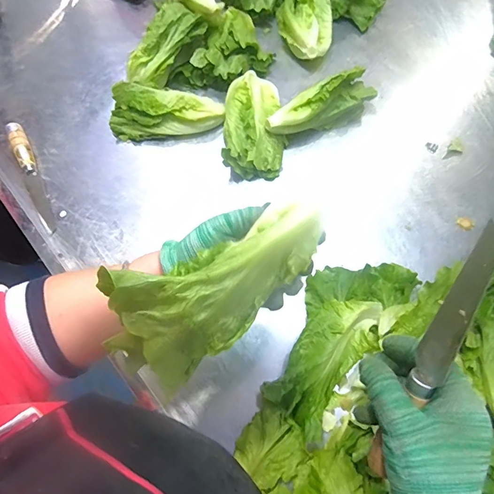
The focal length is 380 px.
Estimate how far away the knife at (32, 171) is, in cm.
57.5
